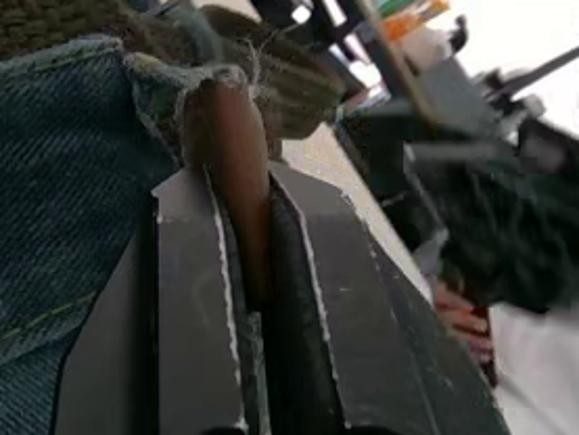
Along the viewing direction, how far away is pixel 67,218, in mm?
134 millimeters, roughly.
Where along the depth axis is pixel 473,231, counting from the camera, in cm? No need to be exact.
It's about 31 centimeters away.
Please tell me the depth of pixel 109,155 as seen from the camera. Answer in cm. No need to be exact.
14 centimeters from the camera.
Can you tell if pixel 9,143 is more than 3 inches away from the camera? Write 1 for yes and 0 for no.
1
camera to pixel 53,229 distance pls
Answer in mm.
Approximately 132 millimeters.
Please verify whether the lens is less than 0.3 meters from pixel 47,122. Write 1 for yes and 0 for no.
1
